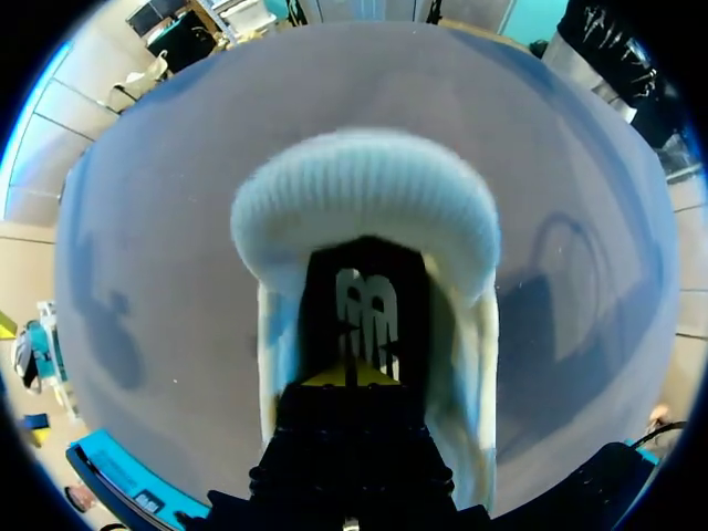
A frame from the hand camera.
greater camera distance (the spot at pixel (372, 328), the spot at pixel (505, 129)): the spot at pixel (505, 129)
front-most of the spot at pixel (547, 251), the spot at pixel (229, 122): the spot at pixel (547, 251)
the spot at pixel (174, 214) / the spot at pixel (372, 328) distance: 19.3 cm
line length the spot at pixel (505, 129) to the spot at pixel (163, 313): 34.1 cm
